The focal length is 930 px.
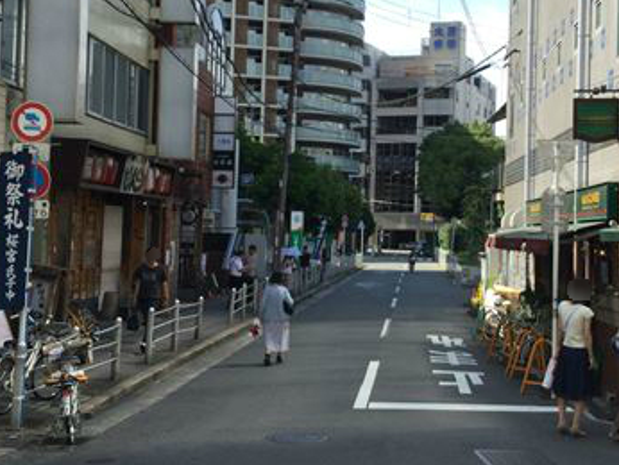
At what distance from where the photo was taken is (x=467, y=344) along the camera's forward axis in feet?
67.5

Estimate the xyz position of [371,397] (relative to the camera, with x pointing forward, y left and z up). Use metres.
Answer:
(12.72, -0.84, -2.23)

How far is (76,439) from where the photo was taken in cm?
989

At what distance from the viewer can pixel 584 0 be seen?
16423 millimetres

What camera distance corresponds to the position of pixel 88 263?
72.0 ft

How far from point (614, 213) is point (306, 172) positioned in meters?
36.8

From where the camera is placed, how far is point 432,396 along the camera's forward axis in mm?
13069

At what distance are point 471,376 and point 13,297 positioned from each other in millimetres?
7654

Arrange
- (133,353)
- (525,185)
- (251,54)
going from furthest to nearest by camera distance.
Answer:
1. (251,54)
2. (525,185)
3. (133,353)

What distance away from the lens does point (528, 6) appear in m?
24.7

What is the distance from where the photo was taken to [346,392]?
13170 millimetres

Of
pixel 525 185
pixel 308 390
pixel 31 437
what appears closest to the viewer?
pixel 31 437

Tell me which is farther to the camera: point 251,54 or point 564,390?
point 251,54

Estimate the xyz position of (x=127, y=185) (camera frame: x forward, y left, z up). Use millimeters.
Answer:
(22565, 4305, 1142)

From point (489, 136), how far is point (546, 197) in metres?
60.0

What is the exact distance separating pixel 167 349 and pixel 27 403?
19.5ft

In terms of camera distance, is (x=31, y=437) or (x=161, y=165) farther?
(x=161, y=165)

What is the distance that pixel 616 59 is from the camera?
14449 mm

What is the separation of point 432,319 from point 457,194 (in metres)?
44.0

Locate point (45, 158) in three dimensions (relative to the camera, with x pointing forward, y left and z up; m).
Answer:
(17.30, 4.78, 1.36)

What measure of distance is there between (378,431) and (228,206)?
107ft

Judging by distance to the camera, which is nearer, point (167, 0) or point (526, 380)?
point (526, 380)

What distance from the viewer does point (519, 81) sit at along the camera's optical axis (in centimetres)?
2748
